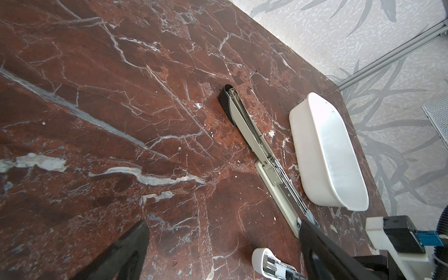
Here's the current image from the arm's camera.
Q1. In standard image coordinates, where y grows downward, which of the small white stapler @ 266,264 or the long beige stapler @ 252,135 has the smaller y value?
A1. the long beige stapler

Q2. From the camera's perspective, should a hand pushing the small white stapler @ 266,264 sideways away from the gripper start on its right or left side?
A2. left

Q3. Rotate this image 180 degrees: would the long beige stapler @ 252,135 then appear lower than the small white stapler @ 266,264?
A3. yes

